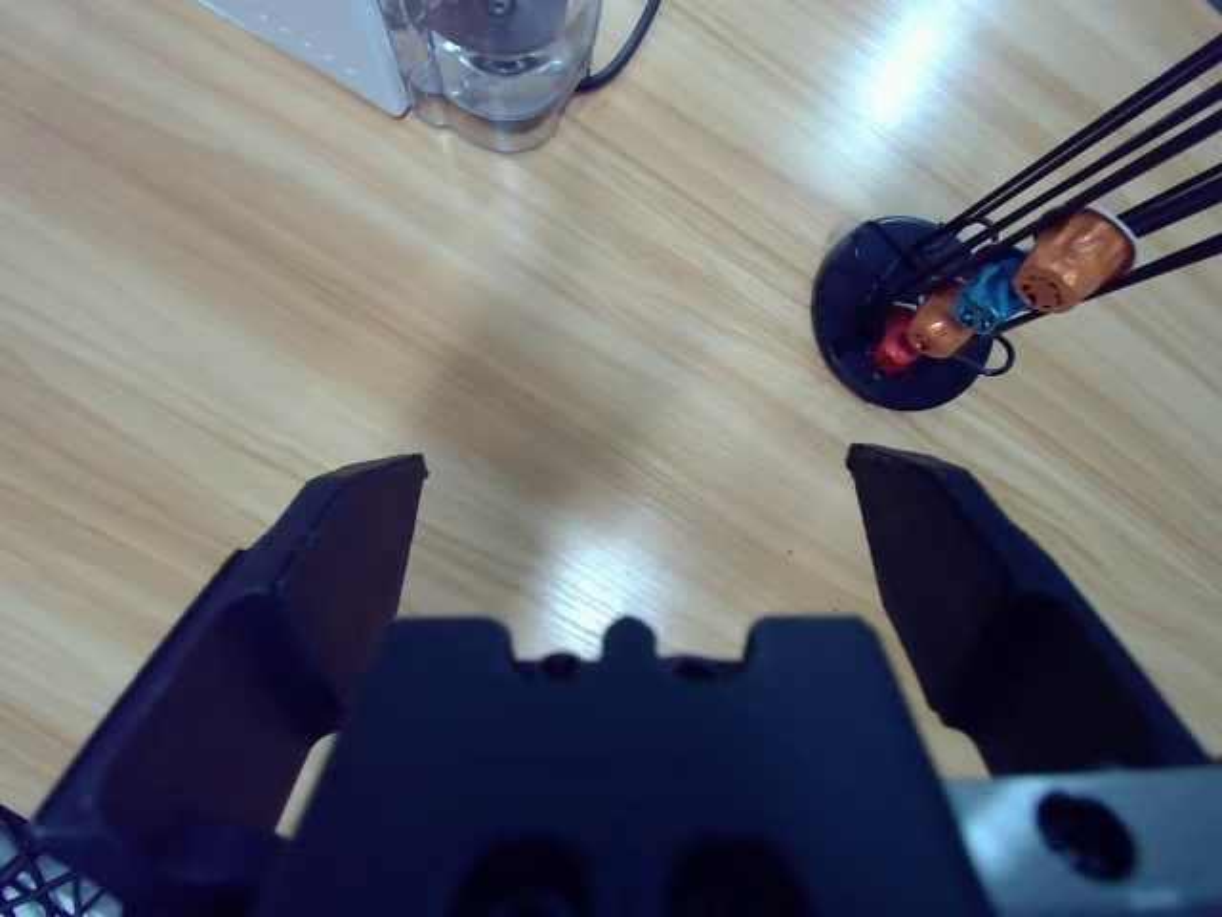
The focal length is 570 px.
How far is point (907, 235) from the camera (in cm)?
32.1
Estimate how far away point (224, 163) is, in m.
0.27
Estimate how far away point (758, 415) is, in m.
0.31
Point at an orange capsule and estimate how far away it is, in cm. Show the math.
Location: (1089, 249)
Opposite edges: (1049, 228), (1093, 290)
Size in the image = √((1093 - 1049)² + (290 - 228)²) = 76 px
True size ≈ 2.7 cm
Depth = focal length × true size / size in the image = 570 × 2.7 / 76 = 20.2 cm
